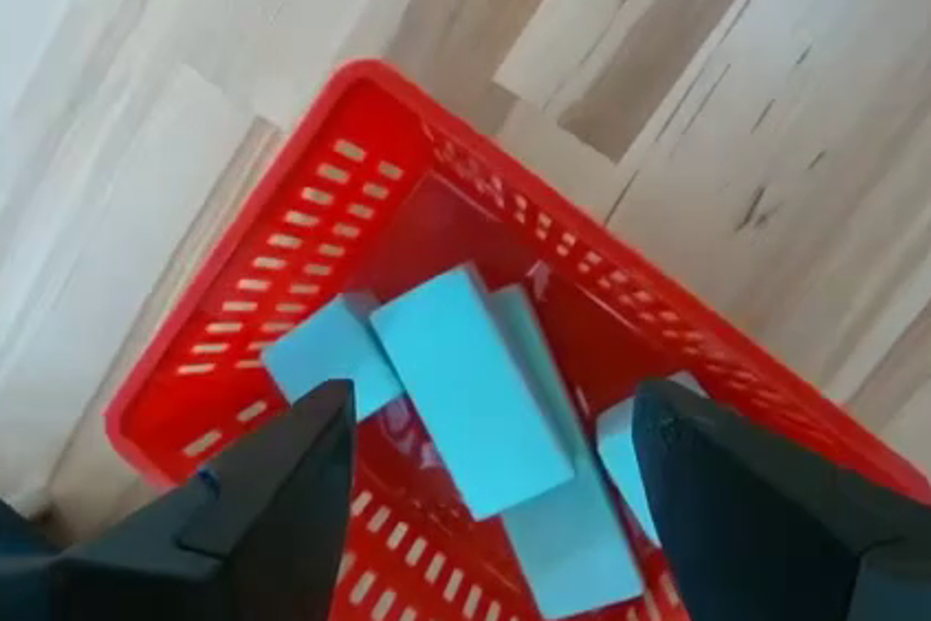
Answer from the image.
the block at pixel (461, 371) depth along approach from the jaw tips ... 7 cm
